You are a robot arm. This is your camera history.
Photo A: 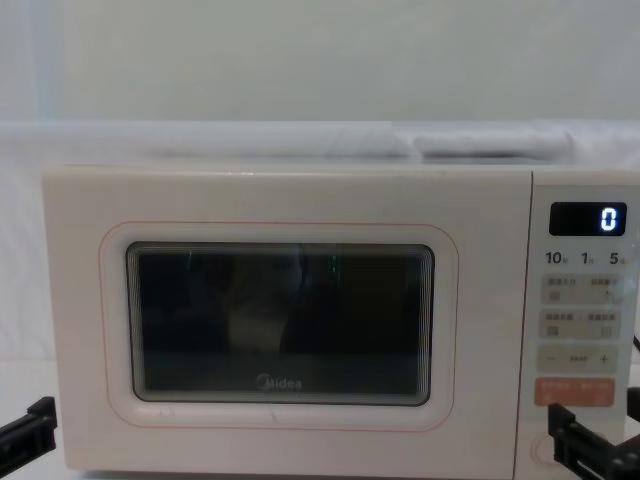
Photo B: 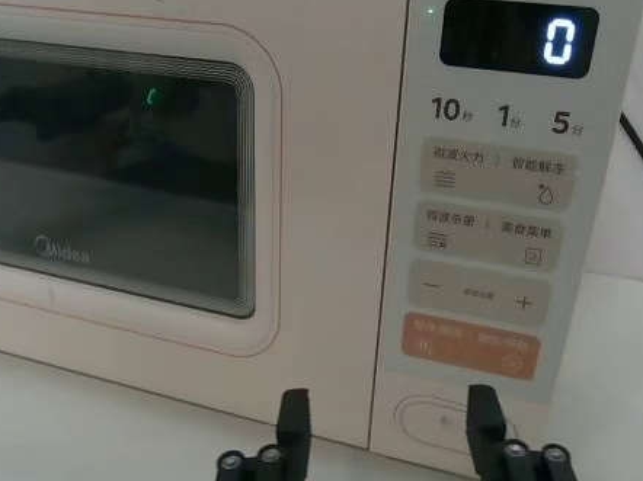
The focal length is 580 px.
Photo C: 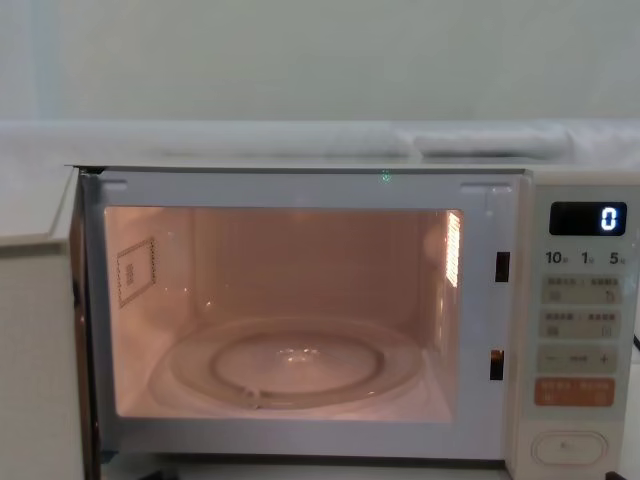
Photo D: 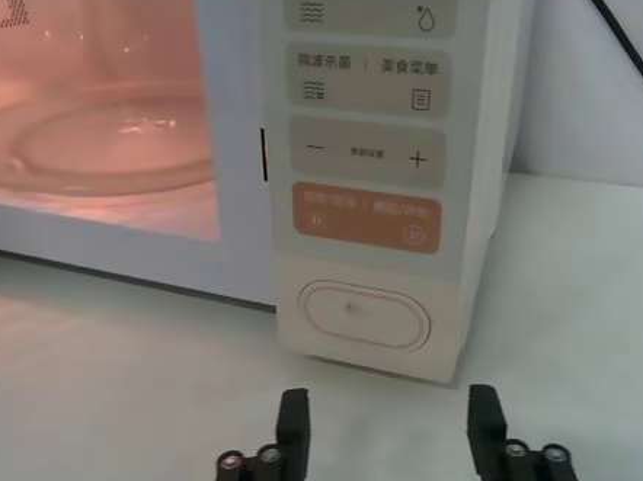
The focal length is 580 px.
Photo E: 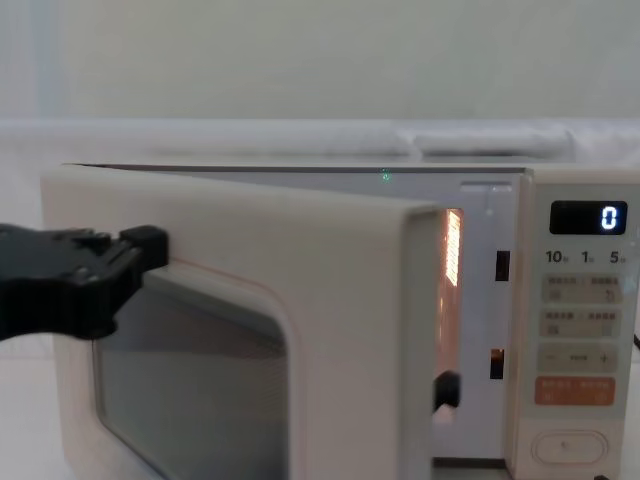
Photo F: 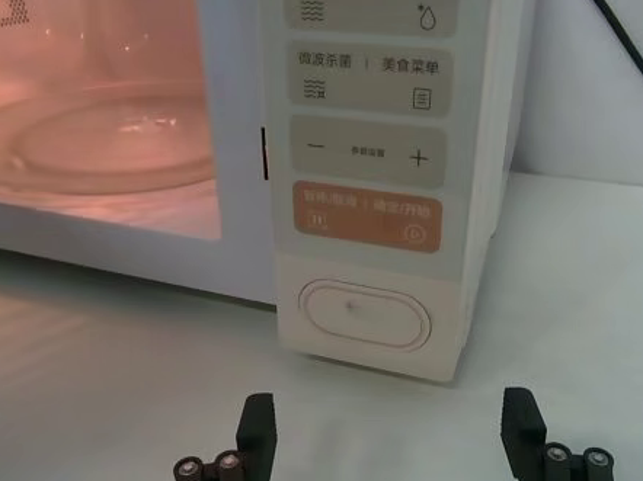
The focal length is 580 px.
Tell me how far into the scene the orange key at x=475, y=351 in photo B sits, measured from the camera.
~25 centimeters
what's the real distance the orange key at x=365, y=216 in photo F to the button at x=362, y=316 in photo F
~5 centimeters
